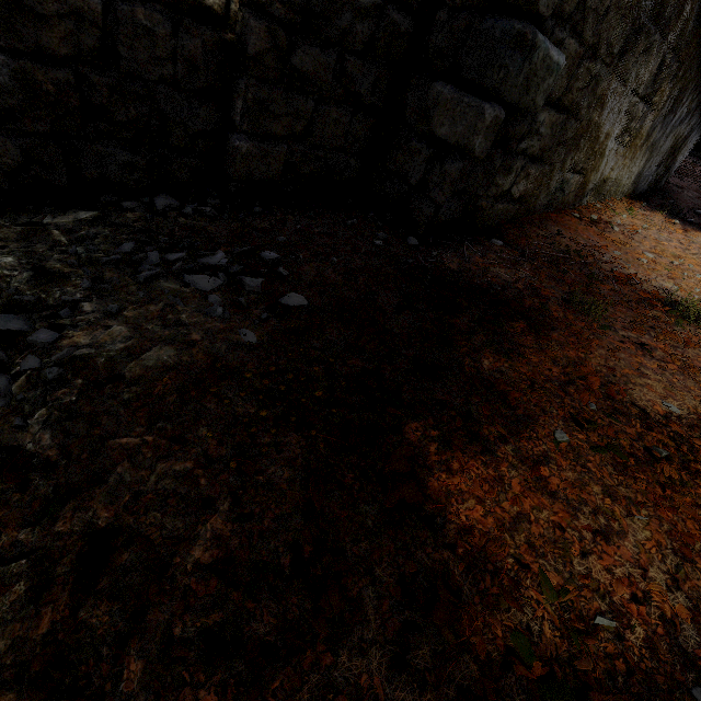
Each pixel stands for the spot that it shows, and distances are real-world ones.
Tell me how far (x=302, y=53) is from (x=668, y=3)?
10.8 ft

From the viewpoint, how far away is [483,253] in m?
3.21

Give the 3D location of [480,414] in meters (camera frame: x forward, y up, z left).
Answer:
(1.65, -0.30, -0.61)

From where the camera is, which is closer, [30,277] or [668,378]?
[30,277]

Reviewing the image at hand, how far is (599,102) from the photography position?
343cm

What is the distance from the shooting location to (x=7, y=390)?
4.44 ft

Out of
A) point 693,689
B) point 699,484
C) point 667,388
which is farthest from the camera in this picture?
point 667,388

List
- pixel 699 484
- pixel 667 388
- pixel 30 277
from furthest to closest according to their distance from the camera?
pixel 667 388 → pixel 30 277 → pixel 699 484

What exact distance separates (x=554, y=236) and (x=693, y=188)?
5.33m

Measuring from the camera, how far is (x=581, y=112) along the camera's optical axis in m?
3.36

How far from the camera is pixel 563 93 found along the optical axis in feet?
10.0

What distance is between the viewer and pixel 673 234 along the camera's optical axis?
471 centimetres

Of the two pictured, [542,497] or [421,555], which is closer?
[421,555]

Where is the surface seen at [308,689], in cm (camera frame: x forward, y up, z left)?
(92, -89, 11)

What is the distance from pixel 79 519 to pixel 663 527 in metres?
2.11

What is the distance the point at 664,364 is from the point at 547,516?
1.65 m

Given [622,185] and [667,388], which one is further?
[622,185]

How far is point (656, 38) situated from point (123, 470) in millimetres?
5350

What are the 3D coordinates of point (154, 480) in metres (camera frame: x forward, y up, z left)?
(1.20, -0.45, 0.67)

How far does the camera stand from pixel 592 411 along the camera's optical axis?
1.81 meters

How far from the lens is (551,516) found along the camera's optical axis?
134 centimetres

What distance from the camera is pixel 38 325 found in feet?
5.24

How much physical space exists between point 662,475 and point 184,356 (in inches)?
87.1
